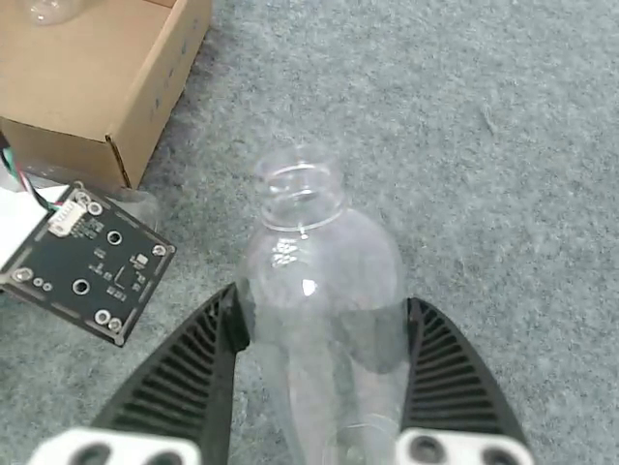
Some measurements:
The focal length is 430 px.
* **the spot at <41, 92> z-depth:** 27 cm.
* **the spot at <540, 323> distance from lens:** 27 cm.
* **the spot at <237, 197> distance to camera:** 27 cm.
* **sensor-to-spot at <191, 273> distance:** 24 cm.
